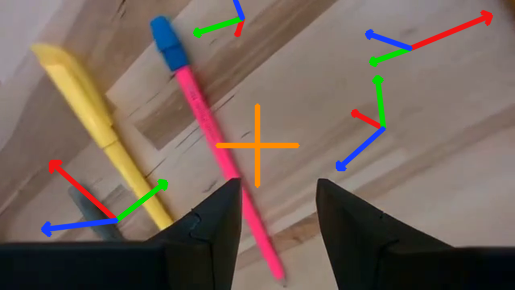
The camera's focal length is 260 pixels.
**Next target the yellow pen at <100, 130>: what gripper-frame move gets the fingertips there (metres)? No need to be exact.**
0.10 to the left, 0.02 up, 0.04 forward

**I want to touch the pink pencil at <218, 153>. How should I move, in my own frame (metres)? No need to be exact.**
0.03 to the left, 0.00 up, 0.04 forward

